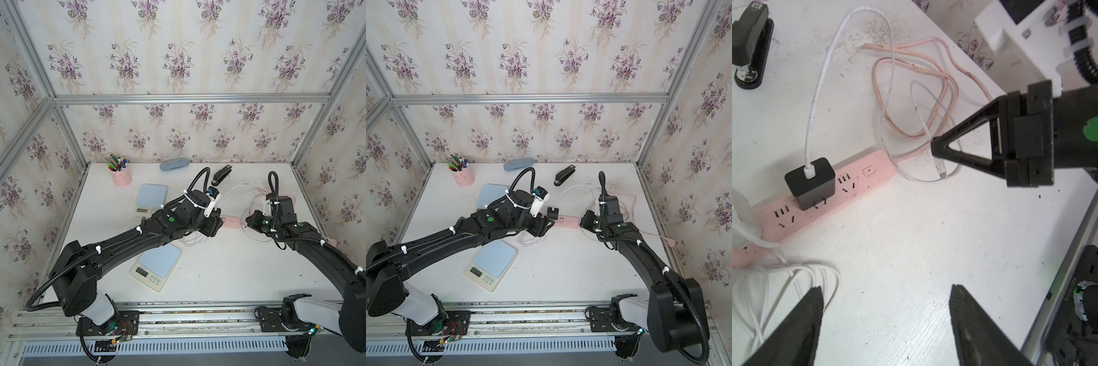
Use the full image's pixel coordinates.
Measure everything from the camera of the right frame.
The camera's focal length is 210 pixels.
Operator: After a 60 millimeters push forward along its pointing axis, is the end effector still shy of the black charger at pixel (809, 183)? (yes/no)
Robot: Yes
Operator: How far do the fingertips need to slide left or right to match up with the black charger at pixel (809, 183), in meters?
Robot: left by 0.083
